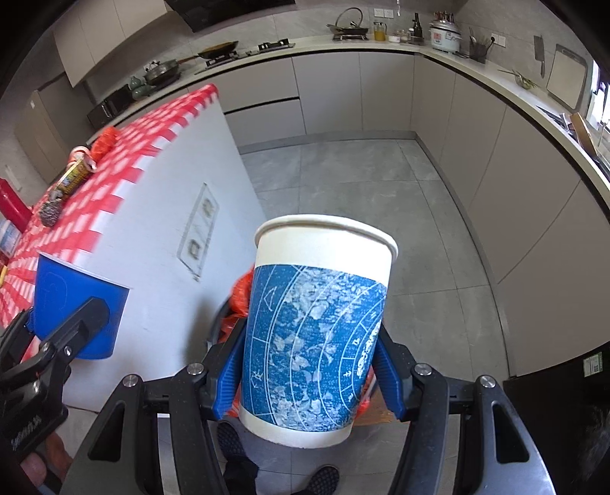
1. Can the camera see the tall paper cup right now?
Yes.
